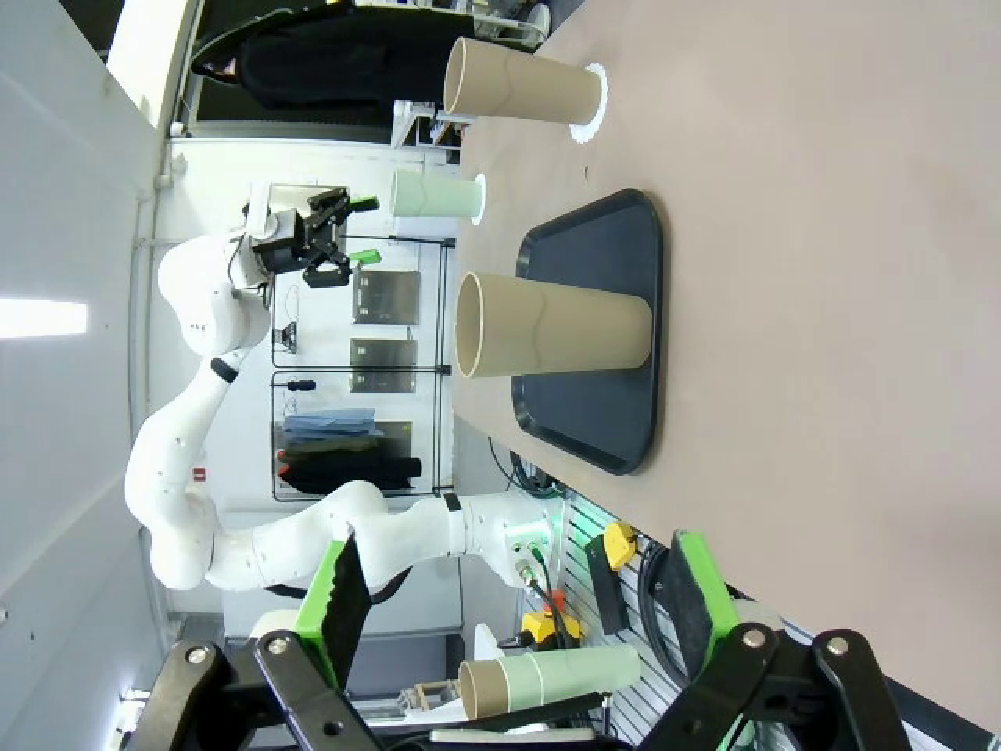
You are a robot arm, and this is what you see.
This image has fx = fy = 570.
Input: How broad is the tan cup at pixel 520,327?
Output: 6.9 cm
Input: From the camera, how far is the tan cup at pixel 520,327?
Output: 42.7 cm
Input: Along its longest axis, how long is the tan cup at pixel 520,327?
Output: 16.9 cm
